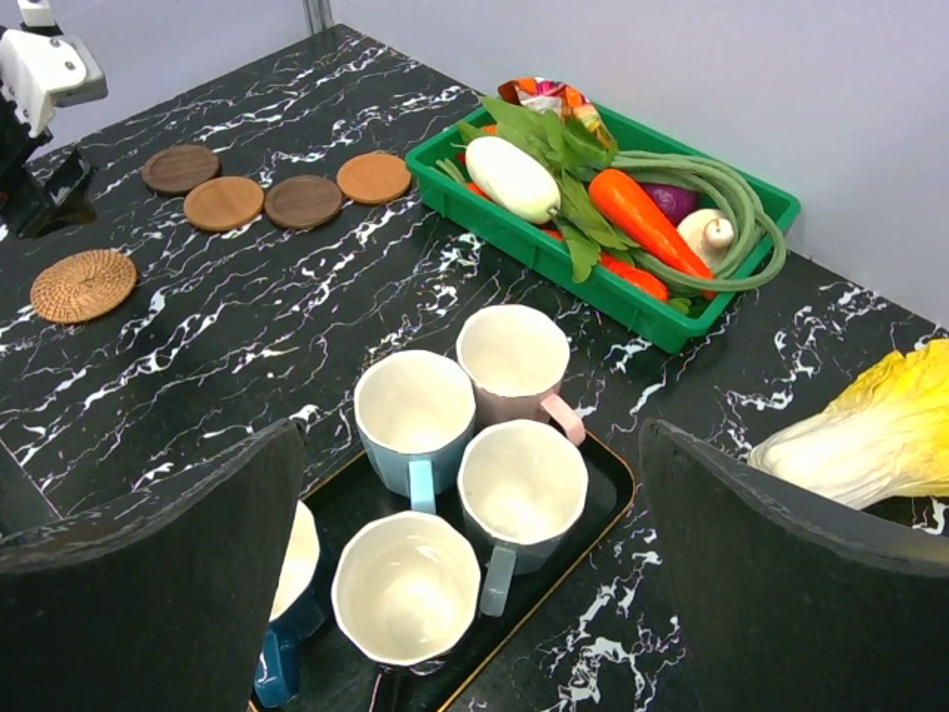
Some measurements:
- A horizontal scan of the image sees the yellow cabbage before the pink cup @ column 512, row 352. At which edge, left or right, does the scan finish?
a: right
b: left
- b
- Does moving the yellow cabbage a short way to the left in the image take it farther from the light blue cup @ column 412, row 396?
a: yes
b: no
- b
